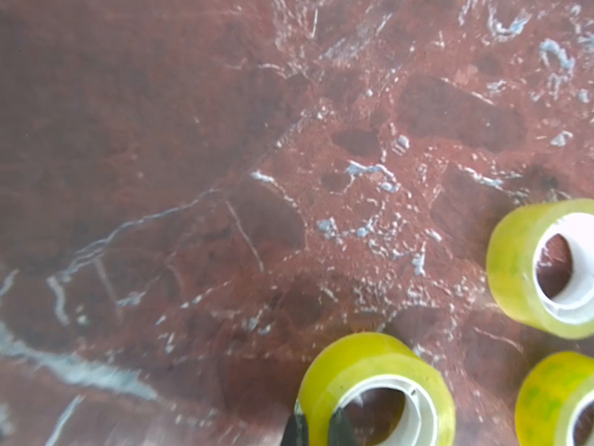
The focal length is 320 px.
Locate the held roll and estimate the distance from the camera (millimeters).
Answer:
(354, 361), 91 millimeters

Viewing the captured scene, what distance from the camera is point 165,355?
10.6cm

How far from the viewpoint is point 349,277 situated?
0.371 feet

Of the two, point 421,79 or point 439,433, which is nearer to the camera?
point 439,433

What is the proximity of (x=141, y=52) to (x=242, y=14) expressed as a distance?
1.37 inches

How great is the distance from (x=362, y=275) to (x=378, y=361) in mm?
31

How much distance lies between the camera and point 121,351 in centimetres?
10.5

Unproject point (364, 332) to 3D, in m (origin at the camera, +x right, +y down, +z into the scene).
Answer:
(0.025, 0.037, 0.113)

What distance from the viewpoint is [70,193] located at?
106 mm

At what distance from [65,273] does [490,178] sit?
15.1cm

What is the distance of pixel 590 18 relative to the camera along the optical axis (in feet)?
0.419

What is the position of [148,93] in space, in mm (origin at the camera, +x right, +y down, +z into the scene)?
(-48, -39, 110)

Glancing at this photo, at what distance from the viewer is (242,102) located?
11.3 centimetres

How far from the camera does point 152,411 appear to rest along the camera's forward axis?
0.344 ft

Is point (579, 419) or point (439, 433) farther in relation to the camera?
point (579, 419)

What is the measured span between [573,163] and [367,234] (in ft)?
0.297

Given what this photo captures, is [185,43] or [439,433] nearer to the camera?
[439,433]

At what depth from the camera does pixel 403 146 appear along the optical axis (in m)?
0.117
